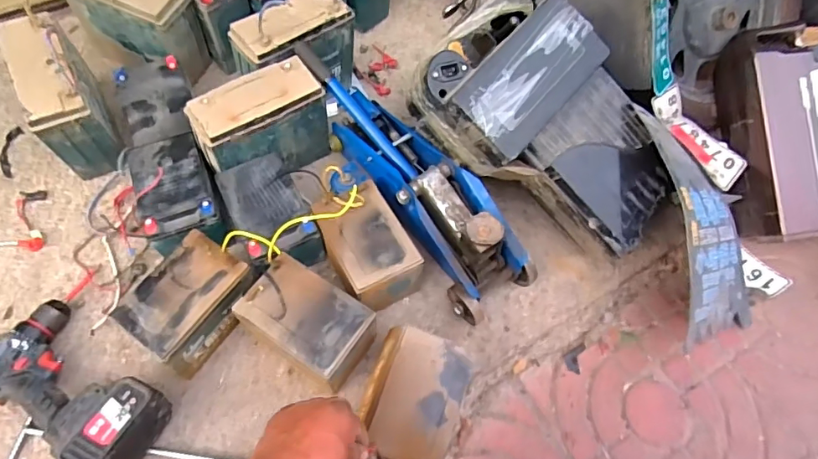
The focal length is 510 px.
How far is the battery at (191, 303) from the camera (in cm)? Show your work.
Edges: (228, 252), (146, 348)
Physical size: about 16.8 cm
Apparent size = sqrt((228 - 146)^2 + (348 - 252)^2) = 126 px
Distance = focal length * physical size / apparent size = 510 * 16.8 / 126 = 68.0 cm
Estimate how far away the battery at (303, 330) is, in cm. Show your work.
Edges: (256, 281), (361, 357)
Physical size: about 16.9 cm
Apparent size = sqrt((361 - 256)^2 + (357 - 281)^2) = 130 px
Distance = focal length * physical size / apparent size = 510 * 16.9 / 130 = 66.3 cm
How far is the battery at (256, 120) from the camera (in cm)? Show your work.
Edges: (196, 141), (325, 90)
Physical size: about 20.6 cm
Apparent size = sqrt((325 - 196)^2 + (141 - 90)^2) = 139 px
Distance = focal length * physical size / apparent size = 510 * 20.6 / 139 = 75.6 cm
